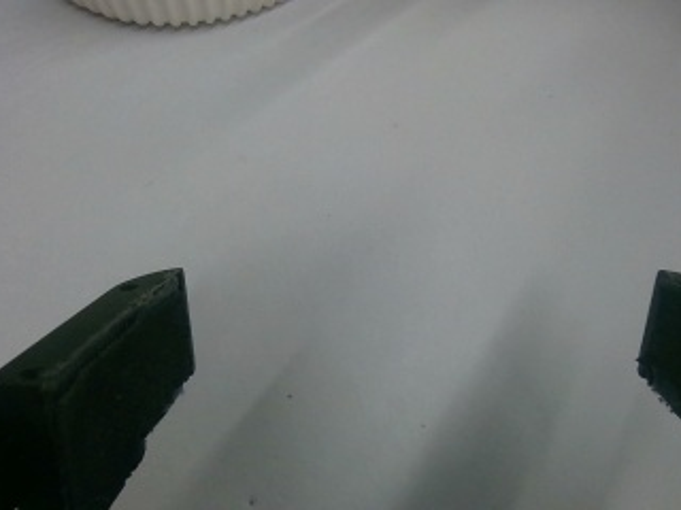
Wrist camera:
the surface at (505, 302) z distance from camera: 14.1cm
farther object (the surface at (482, 455) | the surface at (284, 300)): the surface at (284, 300)
deeper of the surface at (620, 92) and the surface at (69, 196): the surface at (620, 92)
closer one (the surface at (369, 96), the surface at (388, 324)): the surface at (388, 324)
line length the surface at (620, 92) to the surface at (369, 96): 11.7cm
the surface at (482, 455) ↔ the surface at (388, 324) distance: 4.3cm
